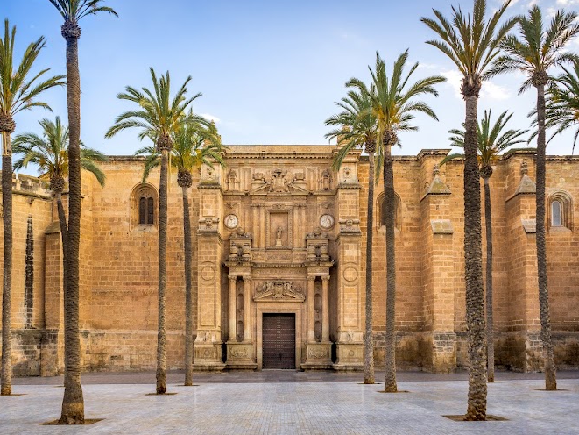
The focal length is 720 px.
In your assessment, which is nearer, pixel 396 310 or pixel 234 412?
pixel 234 412

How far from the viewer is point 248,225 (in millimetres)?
35903

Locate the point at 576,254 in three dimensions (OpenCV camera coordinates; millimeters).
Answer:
(13894, 1801, 34590)

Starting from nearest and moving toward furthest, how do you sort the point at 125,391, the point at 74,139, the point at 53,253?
the point at 74,139, the point at 125,391, the point at 53,253

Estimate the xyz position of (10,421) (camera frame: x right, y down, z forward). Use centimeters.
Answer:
(-585, 426, 1526)

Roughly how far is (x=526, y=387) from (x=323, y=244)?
531 inches

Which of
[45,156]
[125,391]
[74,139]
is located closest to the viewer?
[74,139]

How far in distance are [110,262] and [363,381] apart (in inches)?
584

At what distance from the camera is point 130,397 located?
2092 centimetres

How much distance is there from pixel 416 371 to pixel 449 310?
3.43m

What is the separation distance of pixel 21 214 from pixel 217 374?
37.6 ft

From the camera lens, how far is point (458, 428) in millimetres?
13529

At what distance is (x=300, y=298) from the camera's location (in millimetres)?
35130

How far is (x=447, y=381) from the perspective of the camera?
27065 millimetres

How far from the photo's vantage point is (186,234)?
26.3 m

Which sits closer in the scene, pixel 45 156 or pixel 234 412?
pixel 234 412

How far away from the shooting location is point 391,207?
24299 mm

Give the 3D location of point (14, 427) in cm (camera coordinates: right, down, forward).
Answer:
(-536, 409, 1420)

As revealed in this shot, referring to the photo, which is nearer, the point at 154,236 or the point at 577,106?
the point at 577,106

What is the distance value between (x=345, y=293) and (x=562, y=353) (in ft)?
34.7

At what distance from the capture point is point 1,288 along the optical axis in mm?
31561

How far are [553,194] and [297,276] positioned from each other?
43.4 feet

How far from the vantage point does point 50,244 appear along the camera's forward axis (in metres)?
33.4
